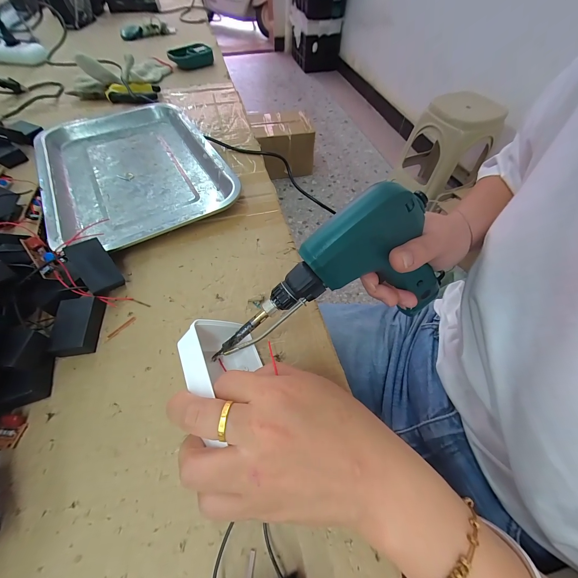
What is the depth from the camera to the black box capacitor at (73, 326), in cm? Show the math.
Opposite edges: (77, 297), (77, 355)
Physical size across the line of sight ~ 5.0 cm
Apparent size = 355 - 297 = 58 px
Focal length ~ 260 px
Distance from the camera = focal length * physical size / apparent size = 260 * 5.0 / 58 = 22.4 cm
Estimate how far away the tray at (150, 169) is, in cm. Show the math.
Opposite edges: (44, 221), (238, 179)
Physical size across the line of sight ~ 26.9 cm
Apparent size = sqrt((238 - 44)**2 + (221 - 179)**2) = 198 px
Distance from the camera = focal length * physical size / apparent size = 260 * 26.9 / 198 = 35.3 cm
